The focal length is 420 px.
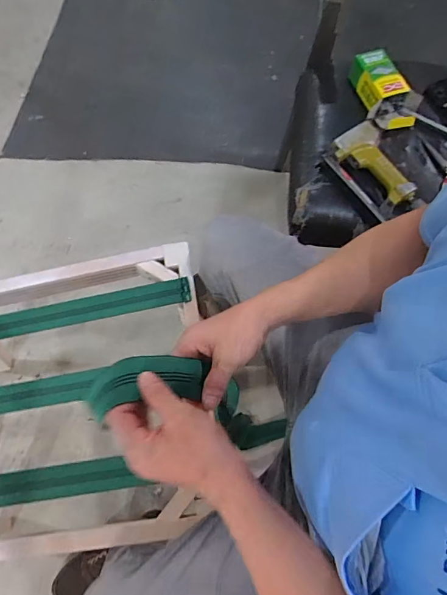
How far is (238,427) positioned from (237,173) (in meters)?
0.748

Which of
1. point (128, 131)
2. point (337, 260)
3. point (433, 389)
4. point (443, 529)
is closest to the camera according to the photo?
point (443, 529)

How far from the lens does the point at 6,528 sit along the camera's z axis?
915mm

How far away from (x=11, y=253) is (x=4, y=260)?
2.9 cm

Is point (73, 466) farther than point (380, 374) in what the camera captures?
Yes

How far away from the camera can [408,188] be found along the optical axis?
74.6 centimetres

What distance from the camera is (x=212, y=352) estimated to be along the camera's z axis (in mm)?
477

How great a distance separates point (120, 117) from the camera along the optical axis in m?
1.420

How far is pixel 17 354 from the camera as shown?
111.3 centimetres

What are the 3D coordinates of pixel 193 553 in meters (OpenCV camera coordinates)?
(-0.036, 0.308, 0.503)

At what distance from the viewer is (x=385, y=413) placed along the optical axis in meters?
0.318

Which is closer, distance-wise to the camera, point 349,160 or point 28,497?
point 28,497

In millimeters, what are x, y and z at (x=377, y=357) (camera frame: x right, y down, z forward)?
(138, 53, 373)

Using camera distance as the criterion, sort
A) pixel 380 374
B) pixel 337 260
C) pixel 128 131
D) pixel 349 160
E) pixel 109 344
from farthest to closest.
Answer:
pixel 128 131, pixel 109 344, pixel 349 160, pixel 337 260, pixel 380 374

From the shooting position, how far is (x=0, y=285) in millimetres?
725

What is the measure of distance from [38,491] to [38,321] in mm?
264

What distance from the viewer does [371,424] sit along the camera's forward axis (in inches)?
13.00

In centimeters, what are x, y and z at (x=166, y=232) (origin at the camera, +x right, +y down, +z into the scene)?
(-17.1, -19.4, 125.4)

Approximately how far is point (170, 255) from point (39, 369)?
581 millimetres

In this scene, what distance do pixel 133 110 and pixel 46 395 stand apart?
110.0 cm

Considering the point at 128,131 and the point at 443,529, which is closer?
the point at 443,529

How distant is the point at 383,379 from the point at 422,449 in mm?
91

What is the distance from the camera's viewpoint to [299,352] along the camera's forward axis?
0.576 m
